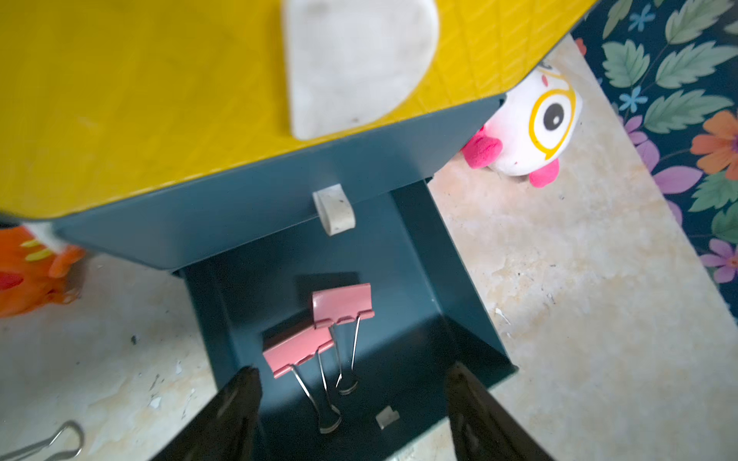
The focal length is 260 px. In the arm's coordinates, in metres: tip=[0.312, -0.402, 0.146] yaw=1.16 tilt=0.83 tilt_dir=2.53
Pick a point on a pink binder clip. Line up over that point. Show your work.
Pink binder clip: at (311, 341)
Spot straight below the gripper: (327, 351)
Offset right in the image ≈ -0.014 m
Offset up in the image ≈ 0.007 m
Image right, in the arm's axes = (cos(yaw), sin(yaw)) = (cos(1.16), sin(1.16)) = (0.399, 0.917)
Image up, in the arm's axes = (-sin(yaw), cos(yaw)) = (-0.917, 0.399)
Move = offset right × image right + offset up × image up = -0.014 × (0.399, 0.917) + 0.007 × (-0.917, 0.399) = (-0.012, -0.010) m
Goal = tip + move = (0.312, -0.402) + (-0.012, -0.010) = (0.300, -0.412) m
Distance to move = √((-0.012)² + (-0.010)²) = 0.016 m
Lined up before moving (within 0.02 m)? 0.016 < 0.02, so yes
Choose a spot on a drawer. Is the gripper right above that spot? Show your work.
Drawer: at (252, 285)
Spot straight below the gripper: (327, 351)
Offset right in the image ≈ -0.065 m
Offset up in the image ≈ 0.048 m
Image right, in the arm's axes = (cos(yaw), sin(yaw)) = (cos(1.16), sin(1.16)) = (0.399, 0.917)
Image up, in the arm's axes = (-sin(yaw), cos(yaw)) = (-0.917, 0.399)
Move = offset right × image right + offset up × image up = -0.065 × (0.399, 0.917) + 0.048 × (-0.917, 0.399) = (-0.070, -0.040) m
Goal = tip + move = (0.312, -0.402) + (-0.070, -0.040) = (0.242, -0.442) m
Distance to move = √((-0.070)² + (-0.040)²) = 0.081 m
Lined up (within 0.02 m)? 0.081 ≥ 0.02, so no
